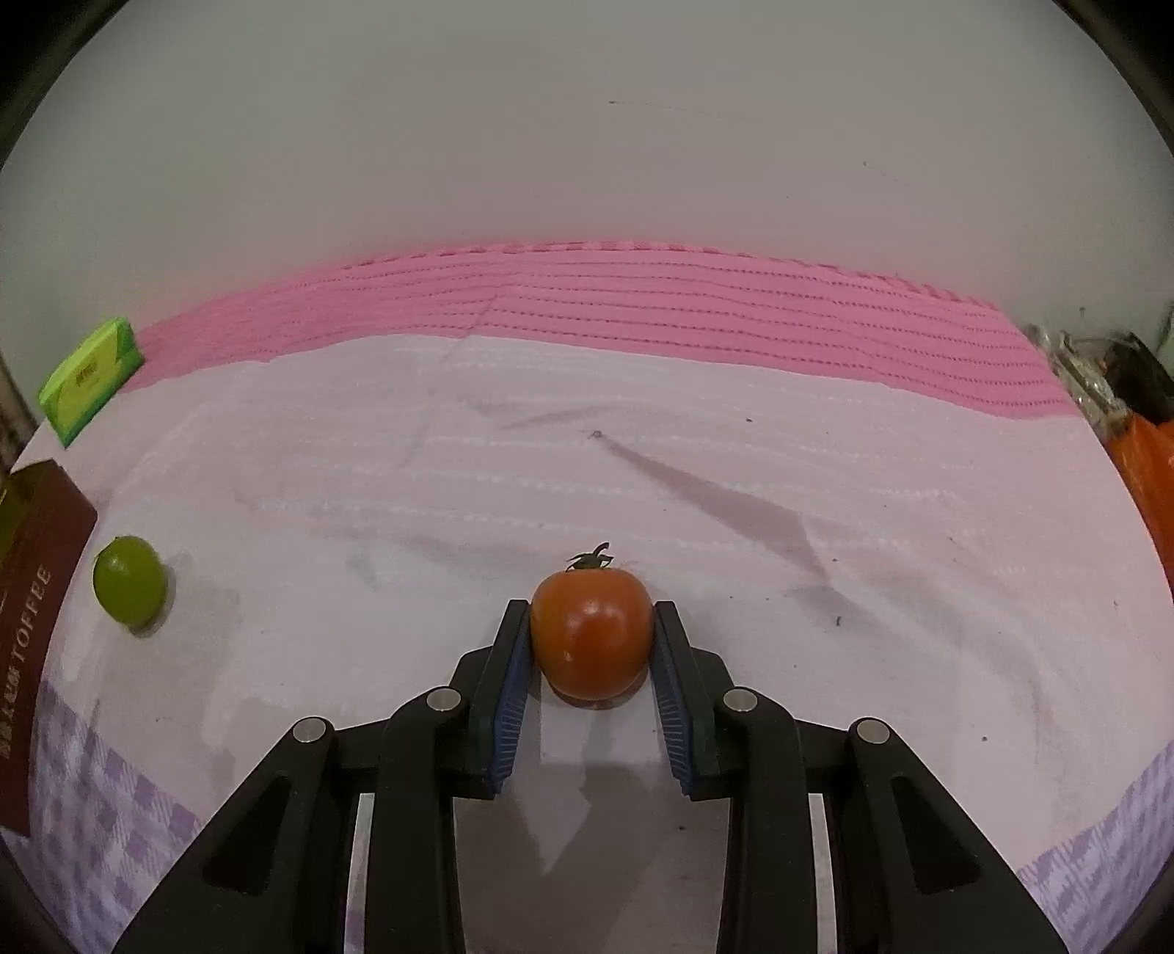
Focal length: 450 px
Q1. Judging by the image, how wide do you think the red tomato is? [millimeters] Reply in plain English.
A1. Around 32 mm, I'd say.

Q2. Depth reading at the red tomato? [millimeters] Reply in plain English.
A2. 101 mm, roughly.

